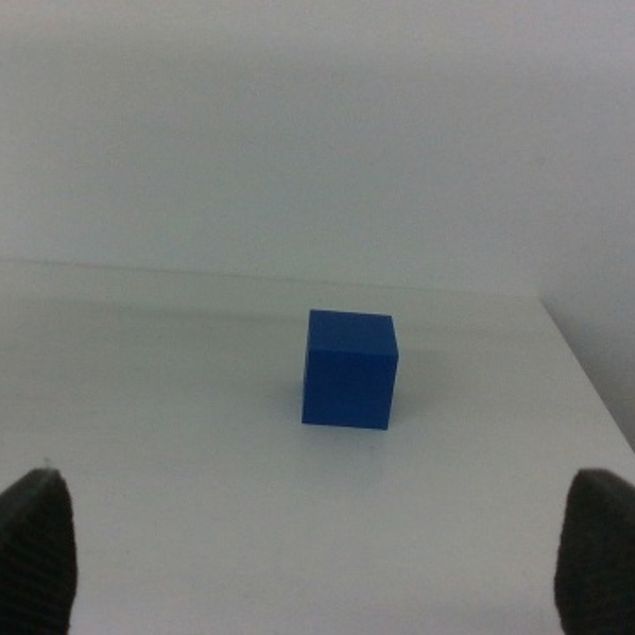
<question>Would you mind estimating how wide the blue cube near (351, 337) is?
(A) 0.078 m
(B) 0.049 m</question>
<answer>B</answer>
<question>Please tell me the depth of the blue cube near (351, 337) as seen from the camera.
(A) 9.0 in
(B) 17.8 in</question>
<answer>B</answer>
